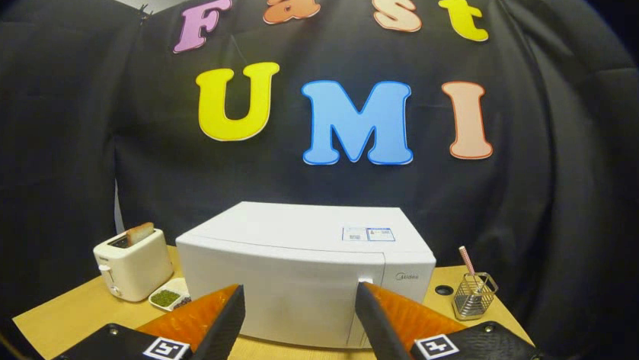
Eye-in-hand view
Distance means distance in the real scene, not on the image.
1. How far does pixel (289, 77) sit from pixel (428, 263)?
74.3cm
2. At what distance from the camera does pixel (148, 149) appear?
83.2cm
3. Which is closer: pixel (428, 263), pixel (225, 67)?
pixel (428, 263)
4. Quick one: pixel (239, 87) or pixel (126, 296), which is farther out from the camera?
pixel (239, 87)
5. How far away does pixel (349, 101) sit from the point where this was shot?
74.2cm
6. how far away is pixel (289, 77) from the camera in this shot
76.4cm
